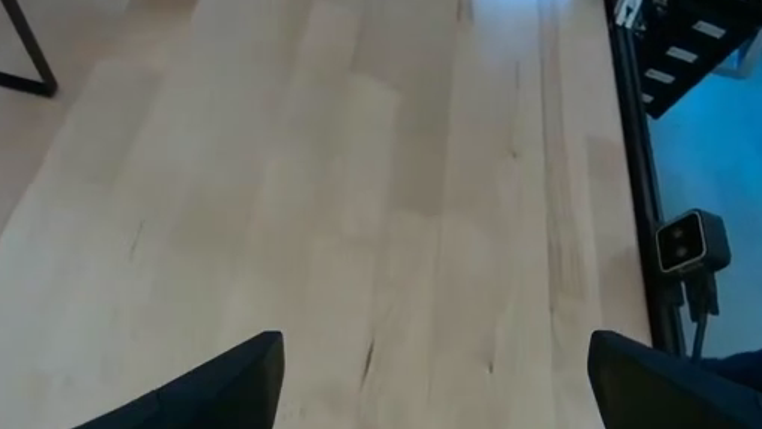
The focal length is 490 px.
Question: What depth does the camera see the black frame rail seen at (42, 87) at, in centimeters? Return JSON.
Answer: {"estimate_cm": 33.9}

Question: to point at the black frame rail seen at (42, 87) how must the gripper move in left right and up down
(in centimeters) Return JSON. Use signs: + is right and down.
Answer: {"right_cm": -25.6, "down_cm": -5.9}

